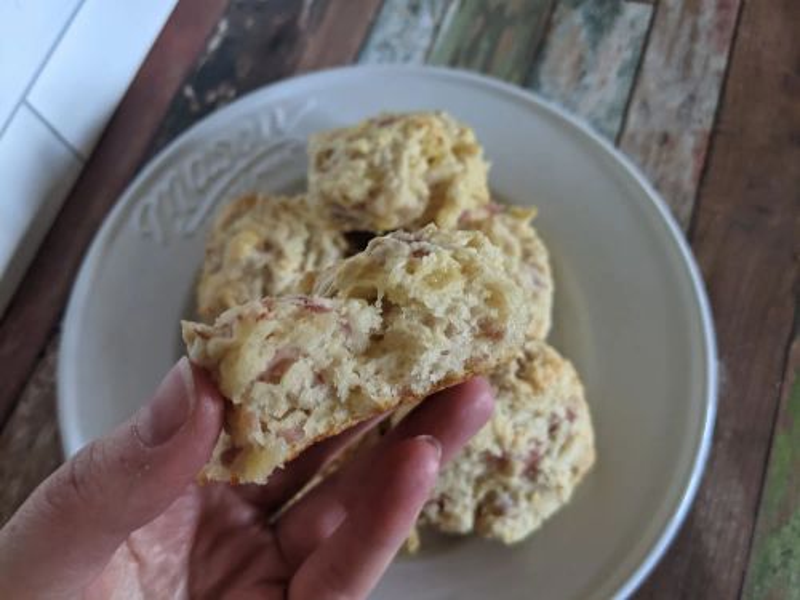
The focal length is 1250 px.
At what distance from the camera does the biscuit at pixel (356, 344) appear?
A. 9.6 inches
B. 21.1 inches
C. 46.3 inches
A. 9.6 inches
